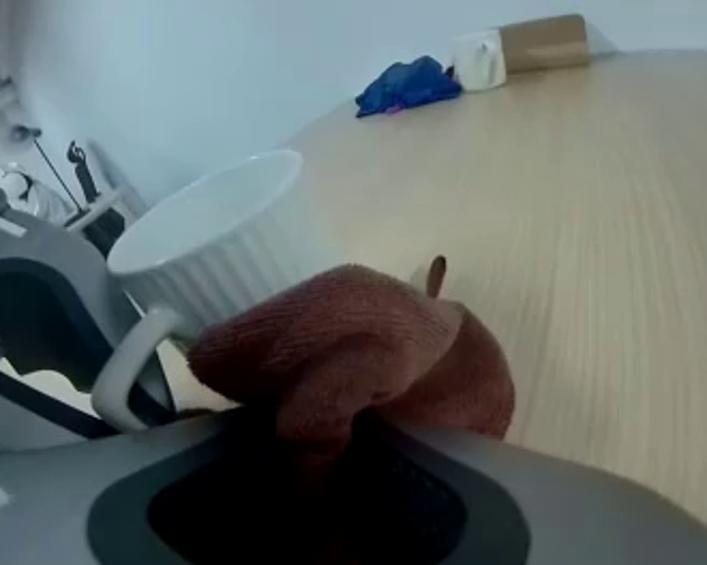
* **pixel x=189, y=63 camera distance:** 94 centimetres
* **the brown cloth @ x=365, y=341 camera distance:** 9 centimetres
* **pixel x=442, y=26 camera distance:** 59 centimetres
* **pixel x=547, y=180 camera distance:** 23 centimetres
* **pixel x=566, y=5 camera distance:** 44 centimetres
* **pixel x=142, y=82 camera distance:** 109 centimetres
